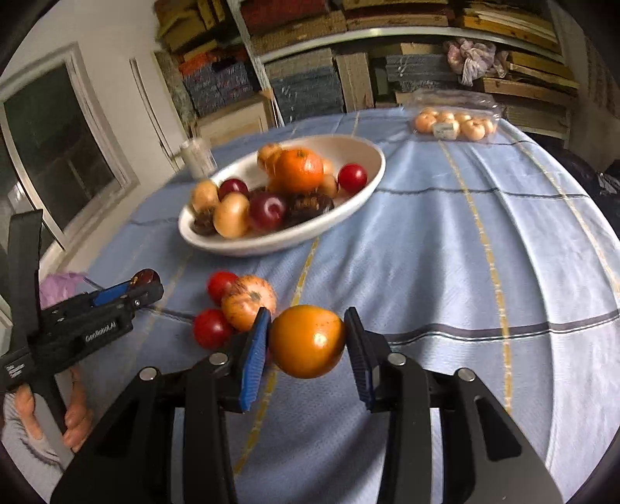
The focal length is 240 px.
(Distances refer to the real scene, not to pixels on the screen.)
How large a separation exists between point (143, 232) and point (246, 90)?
1.299 metres

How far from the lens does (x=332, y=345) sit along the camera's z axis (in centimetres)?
10.0

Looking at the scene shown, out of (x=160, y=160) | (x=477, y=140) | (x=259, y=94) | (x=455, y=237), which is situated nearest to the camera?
(x=455, y=237)

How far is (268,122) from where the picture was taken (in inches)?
47.23

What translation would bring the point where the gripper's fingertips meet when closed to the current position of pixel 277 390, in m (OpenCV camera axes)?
(-0.019, 0.049, 0.003)

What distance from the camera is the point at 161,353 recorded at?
173 mm

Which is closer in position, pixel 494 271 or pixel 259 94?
pixel 494 271

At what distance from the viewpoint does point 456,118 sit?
1.013 feet

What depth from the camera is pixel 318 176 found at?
0.680ft

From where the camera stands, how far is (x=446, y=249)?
0.553 feet

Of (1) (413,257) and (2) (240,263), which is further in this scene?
(2) (240,263)

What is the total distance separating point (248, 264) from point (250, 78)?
146.3 cm

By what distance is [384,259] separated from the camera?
18.2 centimetres

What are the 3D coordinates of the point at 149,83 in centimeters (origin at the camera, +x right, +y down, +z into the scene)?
(-101.6, -111.5, 97.7)

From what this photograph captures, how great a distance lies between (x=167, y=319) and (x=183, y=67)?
1.823m

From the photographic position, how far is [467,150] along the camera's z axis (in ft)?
0.884

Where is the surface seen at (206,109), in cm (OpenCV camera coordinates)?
(-70.7, -103.6, 134.8)

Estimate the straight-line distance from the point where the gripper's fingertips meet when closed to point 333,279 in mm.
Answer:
59

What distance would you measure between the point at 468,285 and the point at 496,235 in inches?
2.66

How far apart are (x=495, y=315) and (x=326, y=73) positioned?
4.464ft

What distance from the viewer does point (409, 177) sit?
0.254 metres

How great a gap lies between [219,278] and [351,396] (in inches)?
5.06

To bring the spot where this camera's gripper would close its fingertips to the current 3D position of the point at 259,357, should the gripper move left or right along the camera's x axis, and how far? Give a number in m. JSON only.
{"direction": "left", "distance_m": 0.020}

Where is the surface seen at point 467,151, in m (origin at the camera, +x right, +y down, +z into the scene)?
(0.239, -0.155, 0.270)

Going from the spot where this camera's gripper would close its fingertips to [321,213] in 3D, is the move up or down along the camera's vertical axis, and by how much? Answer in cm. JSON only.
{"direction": "up", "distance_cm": 7.2}

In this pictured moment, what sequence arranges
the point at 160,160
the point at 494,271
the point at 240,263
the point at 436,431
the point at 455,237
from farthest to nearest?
the point at 160,160 → the point at 240,263 → the point at 455,237 → the point at 494,271 → the point at 436,431

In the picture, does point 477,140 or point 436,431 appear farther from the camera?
point 477,140
